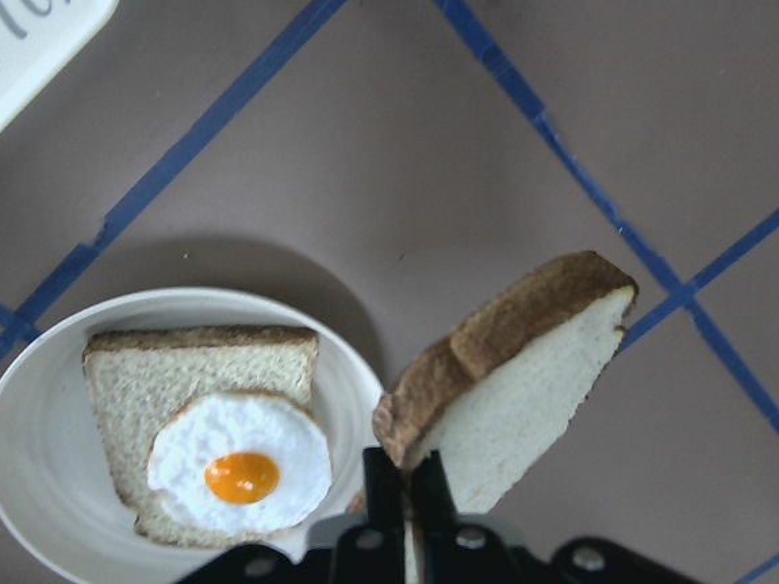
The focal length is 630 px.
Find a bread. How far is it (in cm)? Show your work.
Position in the image: (497, 388)
Edge pixels: (438, 448), (611, 265)
Size in the image = √((611 − 438)² + (448 − 265)²) = 252 px
Actual size ≈ 6.3 cm
Depth = focal length × actual size / size in the image = 630 × 6.3 / 252 = 15.8 cm
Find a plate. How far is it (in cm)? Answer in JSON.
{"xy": [49, 488], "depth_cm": 32.2}
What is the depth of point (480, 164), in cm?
29.1
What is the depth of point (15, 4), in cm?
23.9
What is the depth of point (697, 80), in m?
0.288
